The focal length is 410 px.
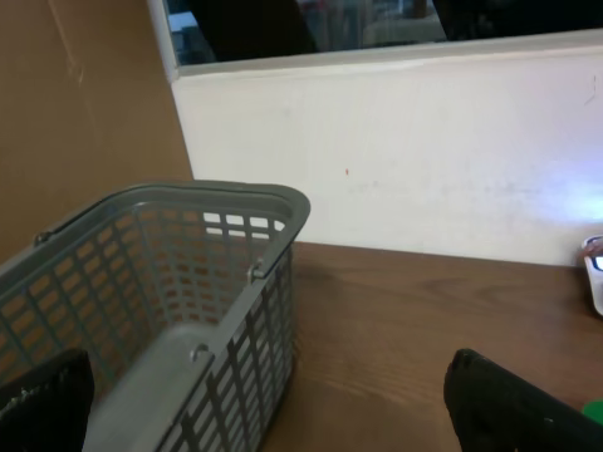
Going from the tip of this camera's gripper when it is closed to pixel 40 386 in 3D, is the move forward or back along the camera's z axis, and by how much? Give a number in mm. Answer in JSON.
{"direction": "back", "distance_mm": 20}

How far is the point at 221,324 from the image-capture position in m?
0.309

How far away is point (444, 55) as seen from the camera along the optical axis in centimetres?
65.1

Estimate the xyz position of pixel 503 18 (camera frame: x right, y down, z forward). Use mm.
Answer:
(298, -309, 630)

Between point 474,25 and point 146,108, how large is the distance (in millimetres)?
560

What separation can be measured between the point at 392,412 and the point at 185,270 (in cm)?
34.7

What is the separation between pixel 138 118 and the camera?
2.309 feet

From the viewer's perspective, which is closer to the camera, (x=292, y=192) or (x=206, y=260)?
(x=292, y=192)

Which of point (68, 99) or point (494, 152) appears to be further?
point (494, 152)

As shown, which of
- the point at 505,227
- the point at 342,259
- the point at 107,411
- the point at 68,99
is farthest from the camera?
the point at 342,259

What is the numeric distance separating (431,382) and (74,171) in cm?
59.3

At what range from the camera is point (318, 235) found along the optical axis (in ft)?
2.862

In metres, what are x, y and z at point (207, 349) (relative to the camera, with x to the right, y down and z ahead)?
(-0.067, 0.089, 0.287)

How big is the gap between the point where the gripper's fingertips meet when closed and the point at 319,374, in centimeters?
52.7

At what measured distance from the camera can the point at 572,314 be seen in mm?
646

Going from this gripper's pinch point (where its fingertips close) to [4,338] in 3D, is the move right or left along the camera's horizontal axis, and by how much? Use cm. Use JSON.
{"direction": "left", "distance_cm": 30.1}

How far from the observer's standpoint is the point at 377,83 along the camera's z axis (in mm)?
691

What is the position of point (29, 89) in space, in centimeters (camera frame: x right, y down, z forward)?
(-36.0, -18.1, 50.6)

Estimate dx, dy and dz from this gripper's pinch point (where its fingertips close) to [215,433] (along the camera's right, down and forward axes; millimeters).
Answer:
(-62, 139, 237)

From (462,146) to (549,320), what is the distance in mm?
299

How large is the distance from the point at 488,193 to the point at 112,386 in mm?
669

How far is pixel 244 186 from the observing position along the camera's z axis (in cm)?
50.4

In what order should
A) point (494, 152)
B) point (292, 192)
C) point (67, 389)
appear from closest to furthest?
point (67, 389) < point (292, 192) < point (494, 152)

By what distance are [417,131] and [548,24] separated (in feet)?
0.744

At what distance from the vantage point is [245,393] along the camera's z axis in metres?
0.386

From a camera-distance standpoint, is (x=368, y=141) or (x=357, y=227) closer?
(x=368, y=141)

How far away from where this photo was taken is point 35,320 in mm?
430
